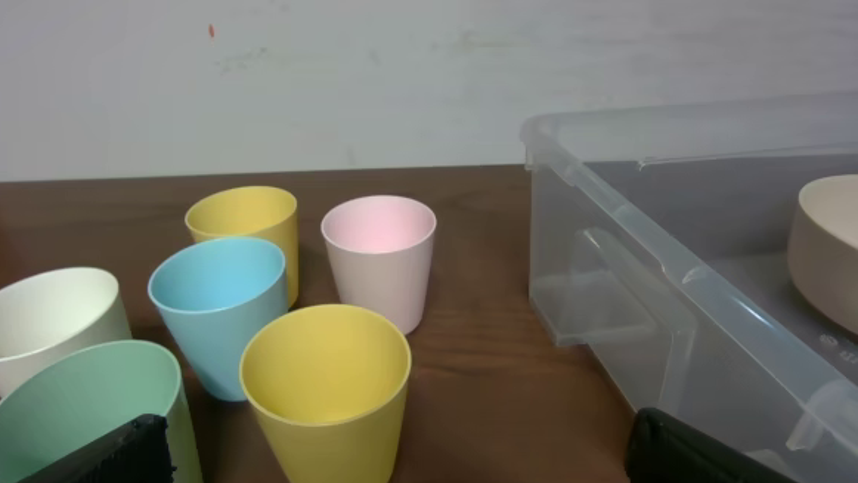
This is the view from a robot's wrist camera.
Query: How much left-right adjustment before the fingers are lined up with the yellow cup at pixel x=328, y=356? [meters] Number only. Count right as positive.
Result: -0.03
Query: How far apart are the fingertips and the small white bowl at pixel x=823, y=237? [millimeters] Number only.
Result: 341
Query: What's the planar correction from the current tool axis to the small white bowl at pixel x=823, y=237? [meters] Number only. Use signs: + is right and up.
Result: (0.27, -0.04)
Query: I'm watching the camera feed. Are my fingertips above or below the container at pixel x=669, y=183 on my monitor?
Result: below
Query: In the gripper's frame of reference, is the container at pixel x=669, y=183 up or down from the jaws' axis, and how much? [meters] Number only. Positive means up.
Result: -0.03
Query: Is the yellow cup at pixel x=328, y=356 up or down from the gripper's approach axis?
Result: down
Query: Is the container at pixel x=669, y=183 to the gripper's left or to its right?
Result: right
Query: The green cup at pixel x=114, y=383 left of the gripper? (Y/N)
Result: Y
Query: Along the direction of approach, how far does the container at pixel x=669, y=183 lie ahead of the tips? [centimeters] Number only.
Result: 27
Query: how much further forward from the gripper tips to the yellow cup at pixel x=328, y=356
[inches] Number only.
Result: 5
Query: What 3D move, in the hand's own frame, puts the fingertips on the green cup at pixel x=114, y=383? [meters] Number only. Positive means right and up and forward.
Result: (-0.13, -0.08, 0.11)
